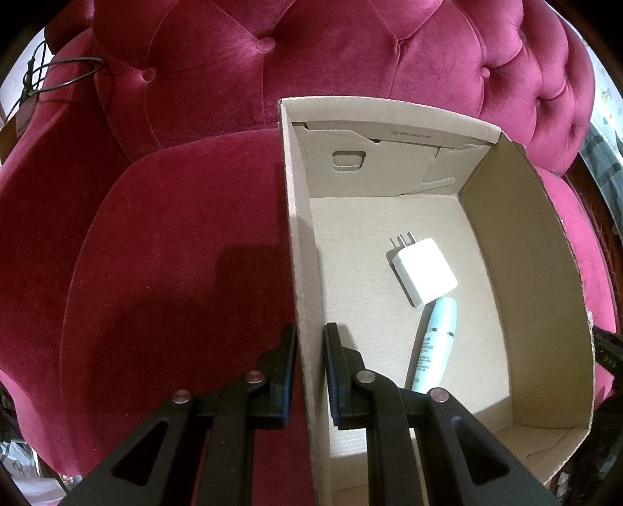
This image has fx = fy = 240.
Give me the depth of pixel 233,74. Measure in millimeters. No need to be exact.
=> 239 mm
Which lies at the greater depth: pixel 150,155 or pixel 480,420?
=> Pixel 150,155
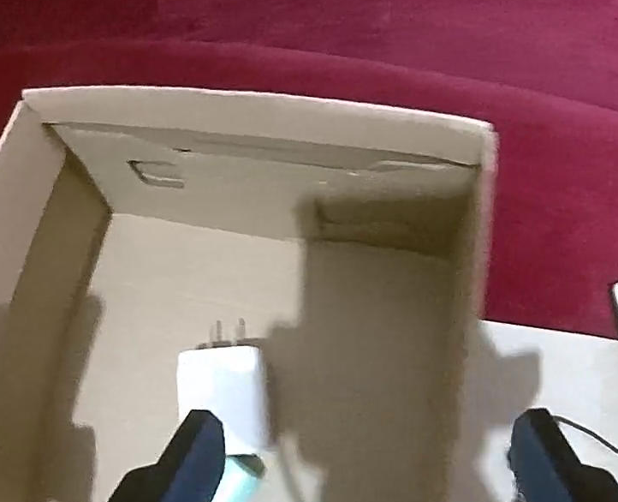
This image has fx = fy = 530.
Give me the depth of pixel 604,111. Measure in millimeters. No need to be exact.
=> 326 mm
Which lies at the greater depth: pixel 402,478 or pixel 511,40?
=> Pixel 511,40
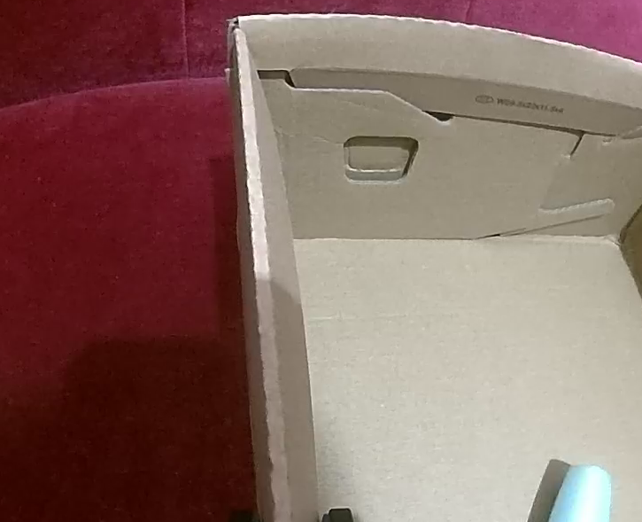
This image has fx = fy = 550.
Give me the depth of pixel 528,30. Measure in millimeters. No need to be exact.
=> 348 mm
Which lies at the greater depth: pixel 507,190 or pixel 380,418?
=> Pixel 507,190
